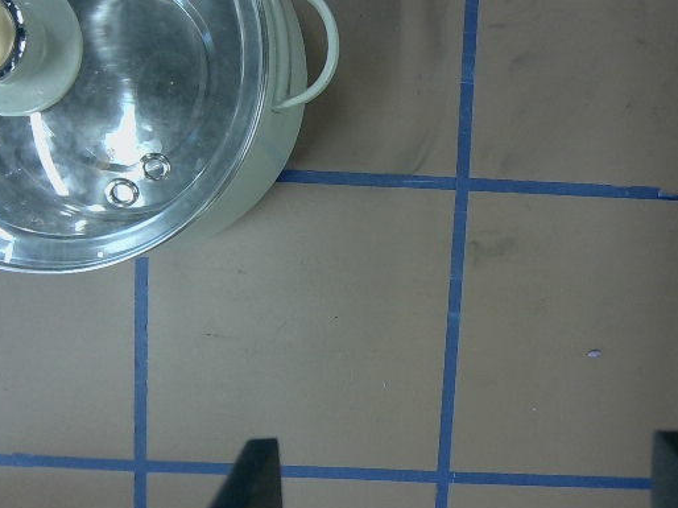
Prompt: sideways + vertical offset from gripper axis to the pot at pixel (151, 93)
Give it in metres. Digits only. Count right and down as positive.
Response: [-0.166, -0.115]

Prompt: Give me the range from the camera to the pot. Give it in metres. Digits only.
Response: 0.352

